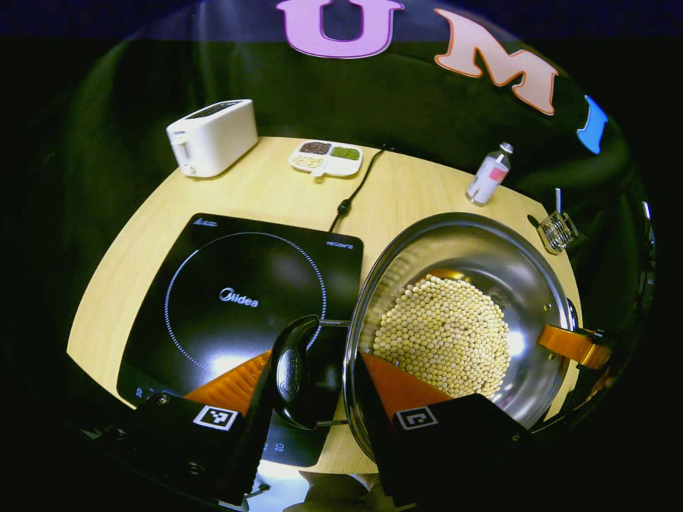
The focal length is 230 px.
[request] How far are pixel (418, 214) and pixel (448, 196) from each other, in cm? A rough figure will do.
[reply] Around 13 centimetres, point to point.
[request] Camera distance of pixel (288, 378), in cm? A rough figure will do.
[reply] Somewhere near 10 centimetres.
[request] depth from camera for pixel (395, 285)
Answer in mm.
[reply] 209 millimetres or so.
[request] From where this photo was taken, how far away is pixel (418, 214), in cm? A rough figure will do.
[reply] Maybe 43 centimetres.
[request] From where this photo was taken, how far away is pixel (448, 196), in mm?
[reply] 482 millimetres, roughly.
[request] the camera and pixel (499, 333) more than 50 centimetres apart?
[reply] no
